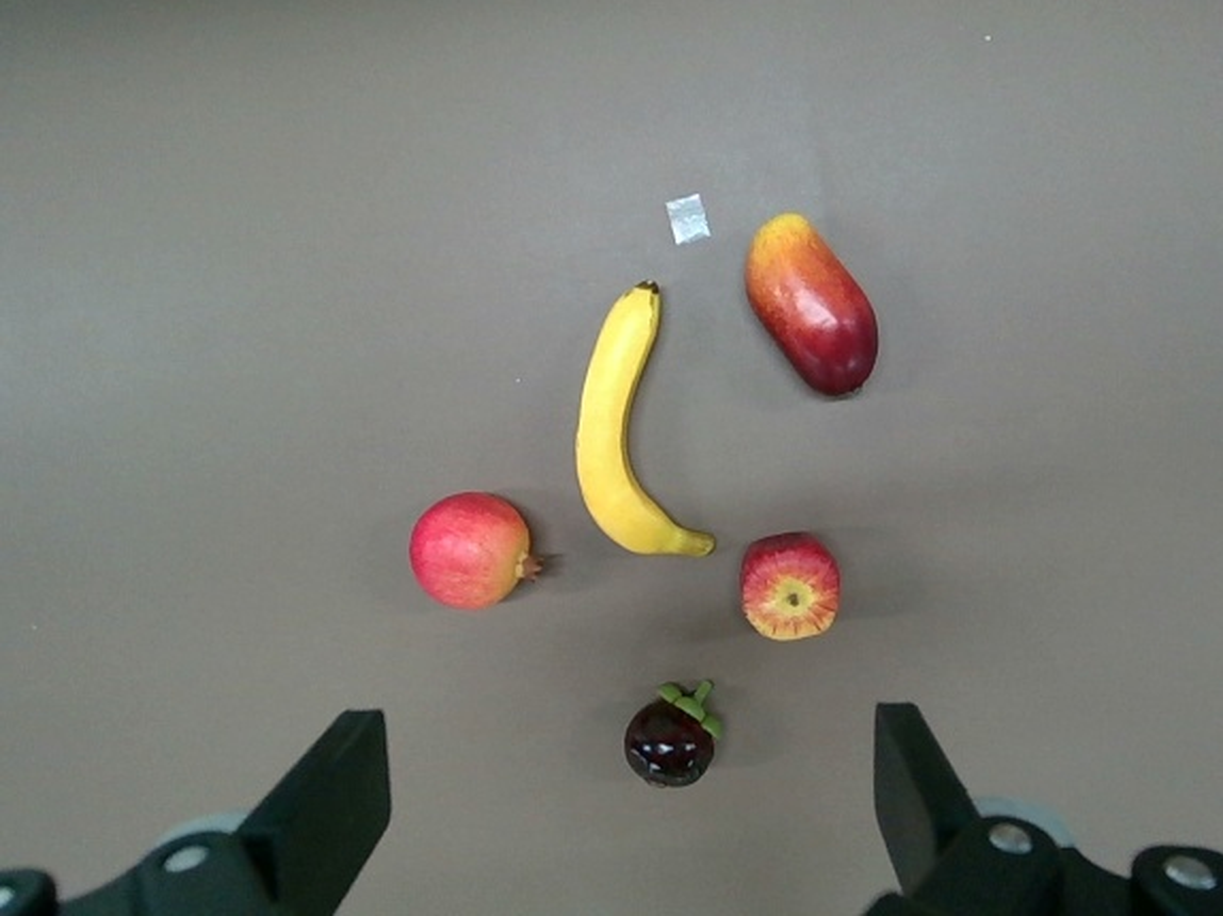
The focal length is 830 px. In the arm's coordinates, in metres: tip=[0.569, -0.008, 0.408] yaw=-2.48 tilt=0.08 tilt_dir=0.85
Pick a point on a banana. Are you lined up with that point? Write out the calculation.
Banana: pixel (614, 429)
Where the gripper would land: (722, 441)
Gap right in the image ≈ -0.070 m
Gap up in the image ≈ 0.013 m
Image right, in the arm's axes = (cos(yaw), sin(yaw)) = (cos(-2.48), sin(-2.48)) = (-0.789, -0.614)
Image up, in the arm's axes = (-sin(yaw), cos(yaw)) = (0.614, -0.789)
Move = gap right * image right + gap up * image up = -0.070 * (-0.789, -0.614) + 0.013 * (0.614, -0.789) = (0.063, 0.033) m
New position = tip + move = (0.569, -0.008) + (0.063, 0.033) = (0.632, 0.025) m
Distance to move = sqrt(0.063^2 + 0.033^2) = 0.071 m
Lined up (within 0.02 m)? 0.071 >= 0.02, so no
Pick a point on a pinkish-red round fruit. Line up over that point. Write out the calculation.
Pinkish-red round fruit: pixel (474, 548)
Where the gripper would land: (722, 441)
Gap right in the image ≈ -0.157 m
Gap up in the image ≈ -0.059 m
Image right, in the arm's axes = (cos(yaw), sin(yaw)) = (cos(-2.48), sin(-2.48)) = (-0.789, -0.614)
Image up, in the arm's axes = (-sin(yaw), cos(yaw)) = (0.614, -0.789)
Move = gap right * image right + gap up * image up = -0.157 * (-0.789, -0.614) + (-0.059) * (0.614, -0.789) = (0.088, 0.143) m
New position = tip + move = (0.569, -0.008) + (0.088, 0.143) = (0.657, 0.135) m
Distance to move = sqrt(0.088^2 + 0.143^2) = 0.168 m
Lined up before the move (within 0.02 m)? 0.168 >= 0.02, so no
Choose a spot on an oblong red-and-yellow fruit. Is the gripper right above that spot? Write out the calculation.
Oblong red-and-yellow fruit: pixel (810, 305)
Where the gripper would land: (722, 441)
Gap right in the image ≈ 0.058 m
Gap up in the image ≈ 0.091 m
Image right, in the arm's axes = (cos(yaw), sin(yaw)) = (cos(-2.48), sin(-2.48)) = (-0.789, -0.614)
Image up, in the arm's axes = (-sin(yaw), cos(yaw)) = (0.614, -0.789)
Move = gap right * image right + gap up * image up = 0.058 * (-0.789, -0.614) + 0.091 * (0.614, -0.789) = (0.010, -0.107) m
New position = tip + move = (0.569, -0.008) + (0.010, -0.107) = (0.579, -0.115) m
Distance to move = sqrt(0.010^2 + (-0.107)^2) = 0.107 m
Lined up (within 0.02 m)? 0.107 >= 0.02, so no
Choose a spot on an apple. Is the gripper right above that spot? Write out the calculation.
Apple: pixel (793, 584)
Where the gripper would land: (722, 441)
Gap right in the image ≈ 0.046 m
Gap up in the image ≈ -0.084 m
Image right, in the arm's axes = (cos(yaw), sin(yaw)) = (cos(-2.48), sin(-2.48)) = (-0.789, -0.614)
Image up, in the arm's axes = (-sin(yaw), cos(yaw)) = (0.614, -0.789)
Move = gap right * image right + gap up * image up = 0.046 * (-0.789, -0.614) + (-0.084) * (0.614, -0.789) = (-0.088, 0.038) m
New position = tip + move = (0.569, -0.008) + (-0.088, 0.038) = (0.481, 0.030) m
Distance to move = sqrt((-0.088)^2 + 0.038^2) = 0.096 m
Lined up (within 0.02 m)? 0.096 >= 0.02, so no
